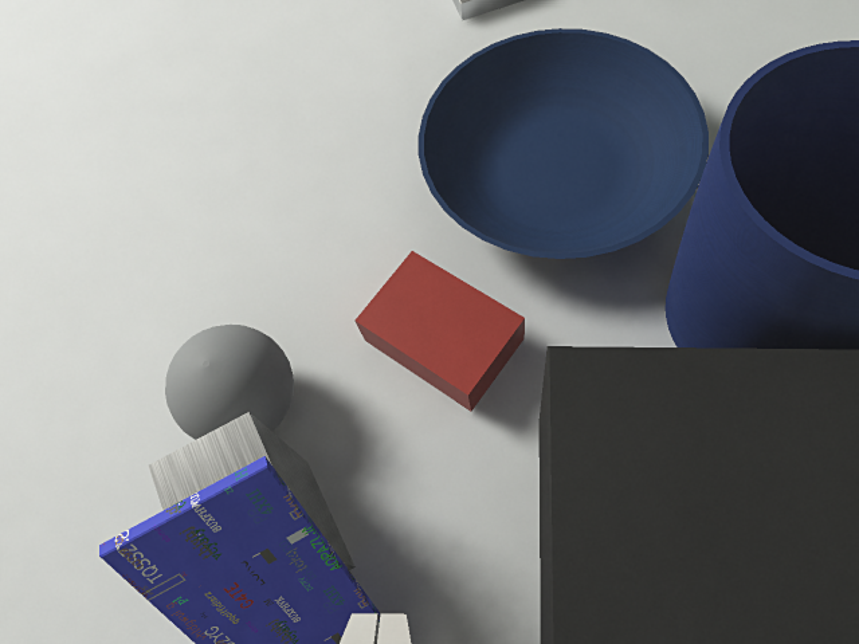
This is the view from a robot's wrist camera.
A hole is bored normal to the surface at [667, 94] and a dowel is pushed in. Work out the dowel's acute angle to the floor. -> 37°.
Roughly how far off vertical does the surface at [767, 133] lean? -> 2°.
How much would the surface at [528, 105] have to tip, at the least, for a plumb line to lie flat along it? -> 63°.
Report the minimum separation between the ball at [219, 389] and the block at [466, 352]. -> 3.6cm.
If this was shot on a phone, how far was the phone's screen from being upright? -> 65°.
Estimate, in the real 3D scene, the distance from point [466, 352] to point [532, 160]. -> 12.8cm.
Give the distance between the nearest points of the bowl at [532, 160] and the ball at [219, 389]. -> 10.3cm.
